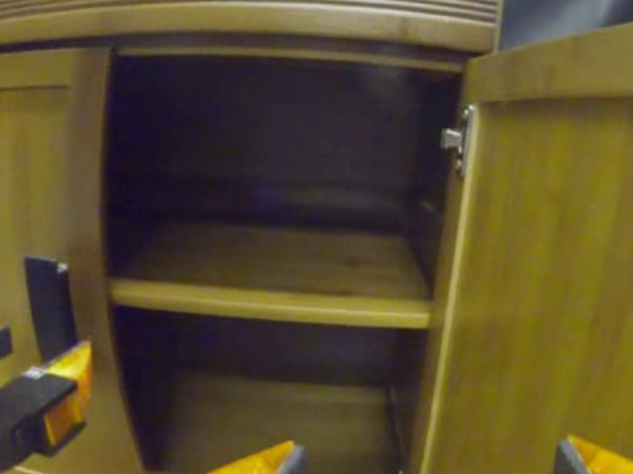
### Please report the distance between the lens and the surface at (535, 70).
232 mm

### What's the extra depth of the surface at (221, 412) beyond the surface at (454, 184)?
288 mm

### Estimate how far from the lens the surface at (219, 263) is.
470 mm

### please estimate depth for the surface at (522, 78)
246 mm

### What depth would a depth sensor at the camera report for the surface at (313, 436)?
589 mm

### Does the surface at (603, 54) sit beyond the 250 mm mark from the camera? True or false?
false

### Any idea how far the surface at (522, 78) is from the surface at (603, 54)?
74 mm

